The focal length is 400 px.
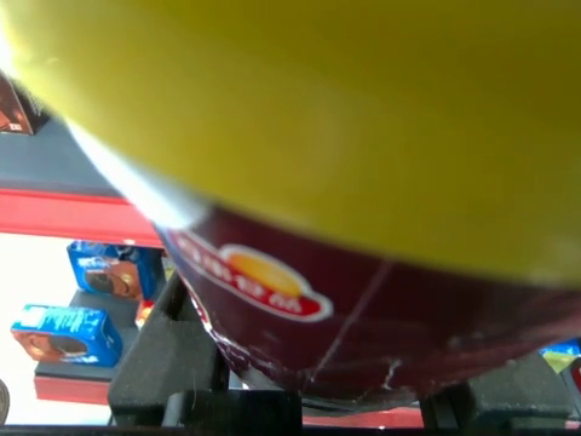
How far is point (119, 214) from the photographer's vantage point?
0.331 metres

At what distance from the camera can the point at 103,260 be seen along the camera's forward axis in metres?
0.650

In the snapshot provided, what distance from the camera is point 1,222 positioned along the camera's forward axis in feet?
1.098

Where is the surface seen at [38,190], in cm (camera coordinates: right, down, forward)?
(-20.9, -2.3, 32.6)

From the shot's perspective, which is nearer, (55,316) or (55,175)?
(55,175)

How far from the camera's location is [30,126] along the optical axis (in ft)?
1.209

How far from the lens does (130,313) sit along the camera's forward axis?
68.2 cm

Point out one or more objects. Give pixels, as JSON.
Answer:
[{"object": "yellow lid", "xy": [378, 144]}]

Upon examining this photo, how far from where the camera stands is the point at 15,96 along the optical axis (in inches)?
13.67

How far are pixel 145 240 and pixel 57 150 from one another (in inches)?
4.85

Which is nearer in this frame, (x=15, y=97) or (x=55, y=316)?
(x=15, y=97)

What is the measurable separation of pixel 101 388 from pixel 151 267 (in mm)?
202

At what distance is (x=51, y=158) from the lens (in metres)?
0.353

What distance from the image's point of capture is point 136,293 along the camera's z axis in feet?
2.254

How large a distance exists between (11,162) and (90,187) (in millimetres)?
83

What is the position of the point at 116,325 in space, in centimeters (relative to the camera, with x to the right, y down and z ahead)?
(-29.3, 18.1, 66.6)

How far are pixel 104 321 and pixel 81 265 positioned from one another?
0.395 ft
